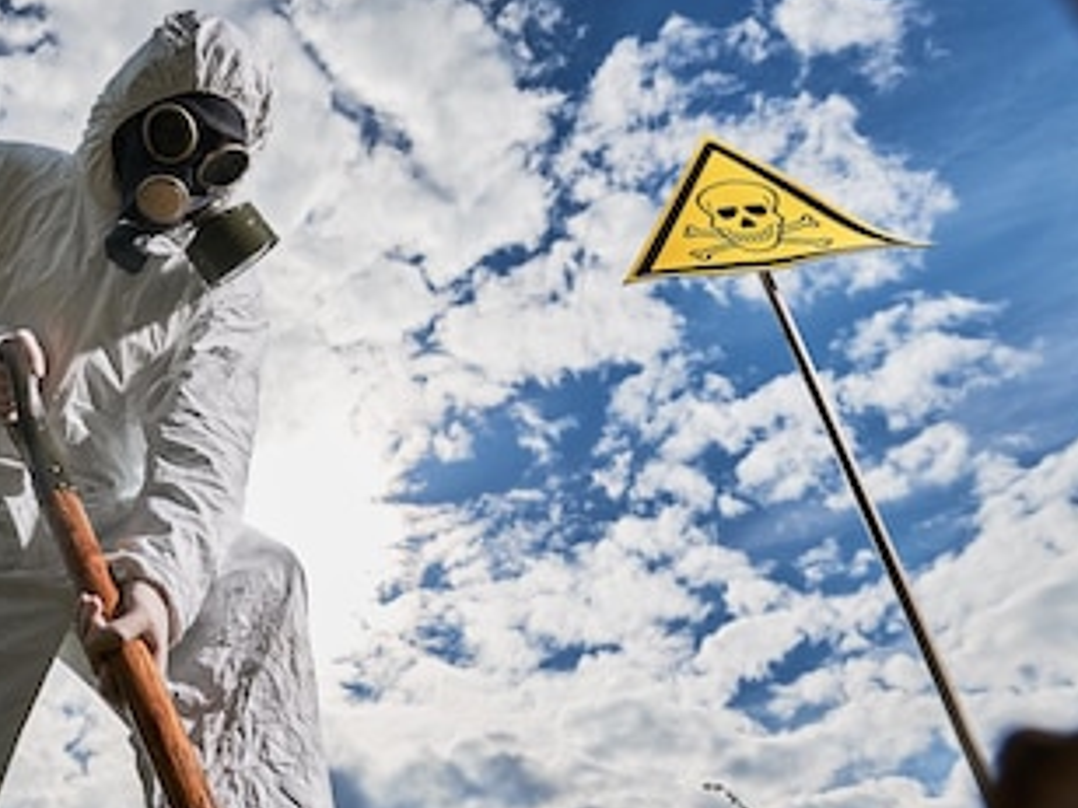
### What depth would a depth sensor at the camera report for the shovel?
1.45 meters

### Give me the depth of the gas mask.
2.00 meters

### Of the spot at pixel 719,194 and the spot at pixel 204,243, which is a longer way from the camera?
the spot at pixel 719,194

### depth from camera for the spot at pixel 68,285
1.99 meters

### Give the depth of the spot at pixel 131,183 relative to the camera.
2.01 meters

